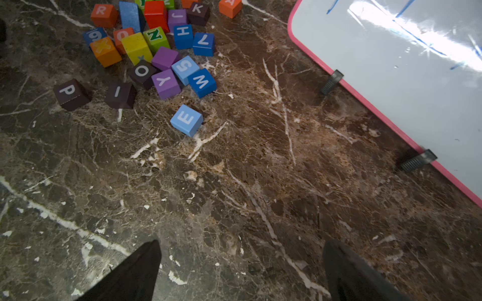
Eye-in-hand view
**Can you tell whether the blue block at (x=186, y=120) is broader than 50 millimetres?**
Nope.

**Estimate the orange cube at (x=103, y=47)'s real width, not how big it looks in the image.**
Approximately 29 millimetres.

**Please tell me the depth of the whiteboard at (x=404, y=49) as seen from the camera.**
That's 192 millimetres.

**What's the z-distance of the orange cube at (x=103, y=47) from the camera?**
Depth: 244 millimetres.

